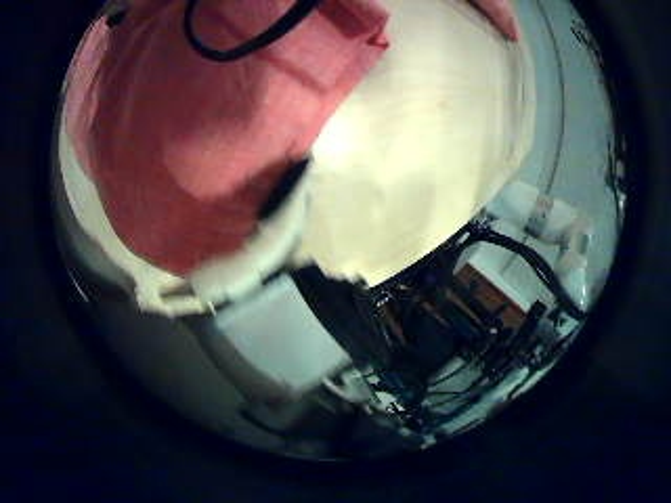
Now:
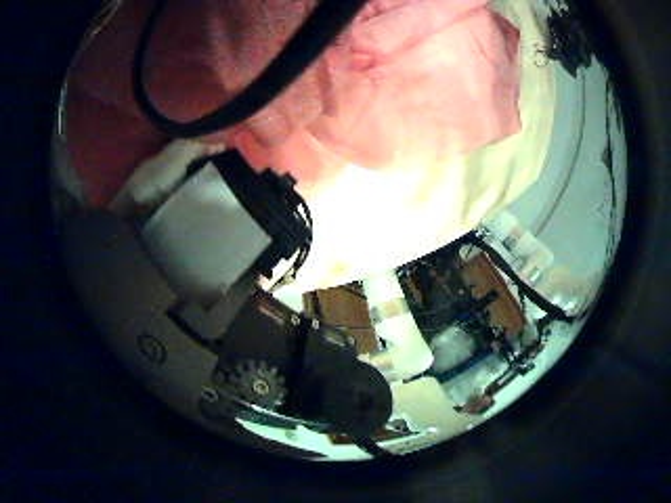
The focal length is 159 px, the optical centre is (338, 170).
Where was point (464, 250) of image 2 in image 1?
[447, 263]
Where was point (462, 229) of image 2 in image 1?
[471, 202]
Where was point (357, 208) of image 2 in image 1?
out of view
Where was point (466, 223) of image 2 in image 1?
[477, 184]
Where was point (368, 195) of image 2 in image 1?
out of view
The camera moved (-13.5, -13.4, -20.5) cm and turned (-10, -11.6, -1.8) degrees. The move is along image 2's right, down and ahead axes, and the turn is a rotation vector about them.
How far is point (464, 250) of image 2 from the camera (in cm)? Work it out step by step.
Same point in image 1: (447, 263)
Lens distortion: too large to triangulate
Estimated depth ≈ 102.1 cm
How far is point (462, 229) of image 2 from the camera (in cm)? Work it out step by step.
Same point in image 1: (471, 202)
Lens distortion: too large to triangulate
Estimated depth ≈ 32.7 cm
